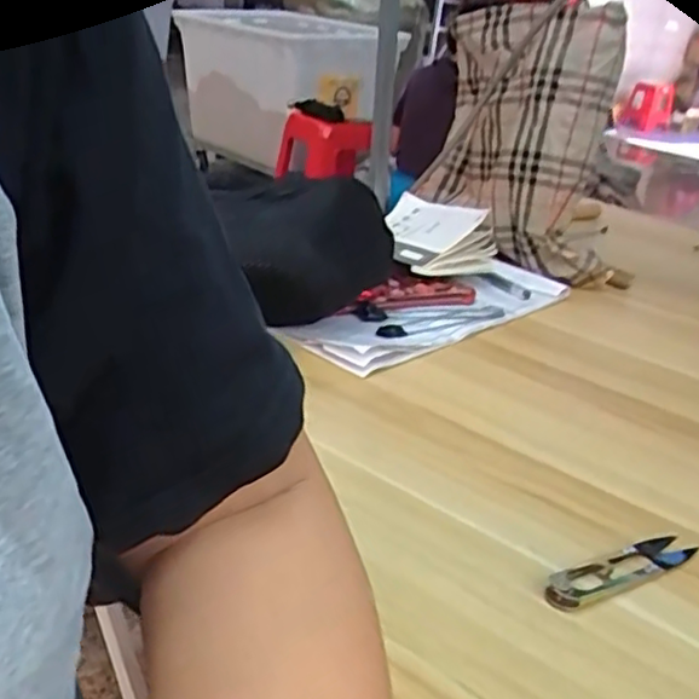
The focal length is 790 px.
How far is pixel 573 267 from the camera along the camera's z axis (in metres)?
0.750

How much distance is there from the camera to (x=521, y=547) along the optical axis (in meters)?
0.398

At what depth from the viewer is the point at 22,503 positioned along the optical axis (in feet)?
0.634

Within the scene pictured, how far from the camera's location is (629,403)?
56.9 centimetres

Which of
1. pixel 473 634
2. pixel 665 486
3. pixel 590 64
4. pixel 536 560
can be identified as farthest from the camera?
pixel 590 64

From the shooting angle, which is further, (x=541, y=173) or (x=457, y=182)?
(x=457, y=182)

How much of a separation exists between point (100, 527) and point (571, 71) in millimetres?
601

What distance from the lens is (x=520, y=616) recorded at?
0.354 metres

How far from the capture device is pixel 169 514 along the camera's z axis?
247 millimetres

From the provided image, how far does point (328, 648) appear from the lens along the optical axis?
0.232m

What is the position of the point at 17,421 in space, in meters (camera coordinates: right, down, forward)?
(-0.078, 0.017, 0.186)

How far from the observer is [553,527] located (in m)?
0.421

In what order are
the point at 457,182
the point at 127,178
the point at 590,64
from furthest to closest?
the point at 457,182 > the point at 590,64 > the point at 127,178

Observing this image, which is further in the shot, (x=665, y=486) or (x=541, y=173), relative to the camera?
(x=541, y=173)

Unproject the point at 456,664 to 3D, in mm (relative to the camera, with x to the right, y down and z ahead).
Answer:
(44, 130, 325)

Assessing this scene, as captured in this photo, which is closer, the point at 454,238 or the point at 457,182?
the point at 454,238

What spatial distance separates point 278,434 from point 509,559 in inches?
7.17

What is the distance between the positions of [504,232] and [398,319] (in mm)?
190

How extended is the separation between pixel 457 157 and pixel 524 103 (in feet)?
0.380

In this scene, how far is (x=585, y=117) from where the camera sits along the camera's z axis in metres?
0.700

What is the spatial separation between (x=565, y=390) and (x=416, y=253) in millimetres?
195

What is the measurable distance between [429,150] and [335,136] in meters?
0.485

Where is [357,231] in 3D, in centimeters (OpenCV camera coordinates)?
(0.6, -9.2, 62.2)
